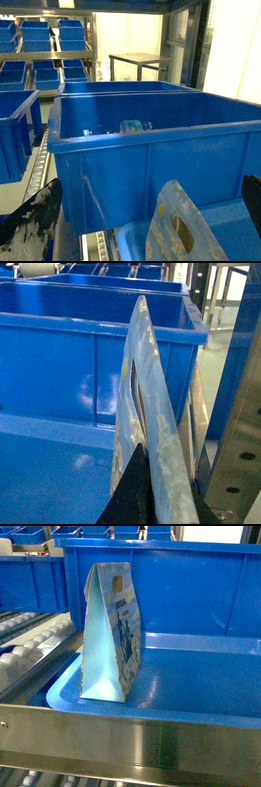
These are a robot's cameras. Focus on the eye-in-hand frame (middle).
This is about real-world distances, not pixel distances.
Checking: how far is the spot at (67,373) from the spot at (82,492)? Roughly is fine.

about 16 cm

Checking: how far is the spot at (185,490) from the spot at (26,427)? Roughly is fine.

about 37 cm

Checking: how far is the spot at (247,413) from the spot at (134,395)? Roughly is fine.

about 11 cm

